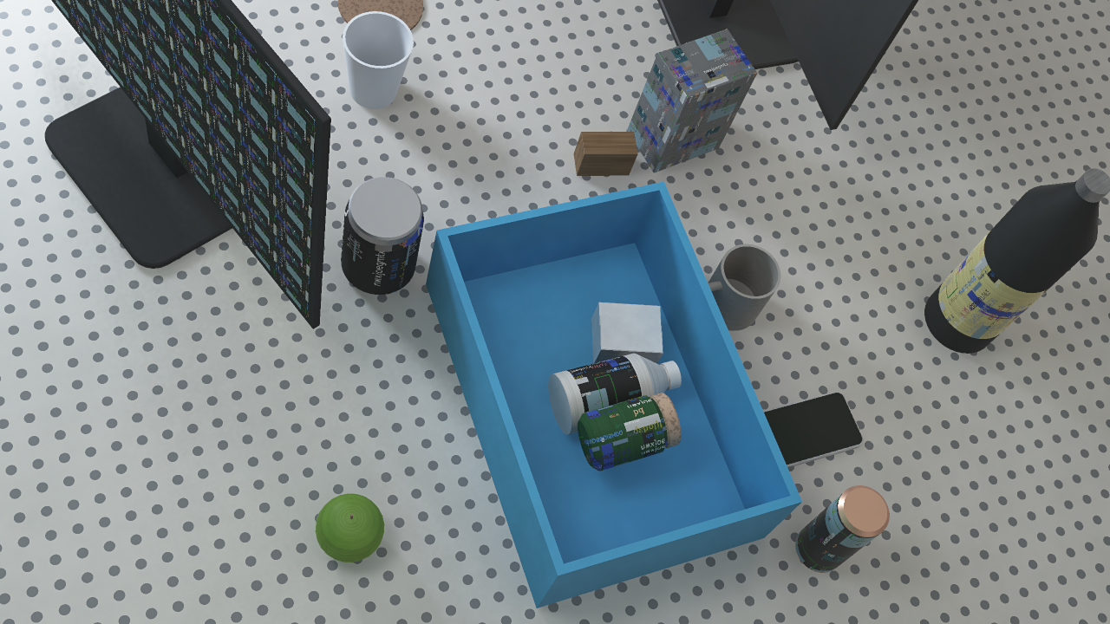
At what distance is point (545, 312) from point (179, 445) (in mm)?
418

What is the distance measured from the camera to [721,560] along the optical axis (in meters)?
1.42

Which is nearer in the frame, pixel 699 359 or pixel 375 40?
pixel 699 359

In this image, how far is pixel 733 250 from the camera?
1.50 m

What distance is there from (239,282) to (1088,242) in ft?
2.92

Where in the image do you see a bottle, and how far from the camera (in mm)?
[607,386], 1410 mm

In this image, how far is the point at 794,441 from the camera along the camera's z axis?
1.49m

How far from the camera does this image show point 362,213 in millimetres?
1387

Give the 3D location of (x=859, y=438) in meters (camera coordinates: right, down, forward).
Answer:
(0.339, 0.140, 1.504)

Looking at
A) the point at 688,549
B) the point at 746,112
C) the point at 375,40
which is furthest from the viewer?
the point at 746,112

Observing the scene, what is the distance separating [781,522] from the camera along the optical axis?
1.45 m

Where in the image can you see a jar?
(629, 431)

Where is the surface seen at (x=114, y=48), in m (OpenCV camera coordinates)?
(-0.449, -0.269, 1.378)

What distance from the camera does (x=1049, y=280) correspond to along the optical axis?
1.43 m

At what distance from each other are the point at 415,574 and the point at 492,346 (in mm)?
267

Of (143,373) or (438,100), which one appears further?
(438,100)

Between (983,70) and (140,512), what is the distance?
1.20 meters

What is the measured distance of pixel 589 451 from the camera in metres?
1.38

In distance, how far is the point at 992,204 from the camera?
5.563ft
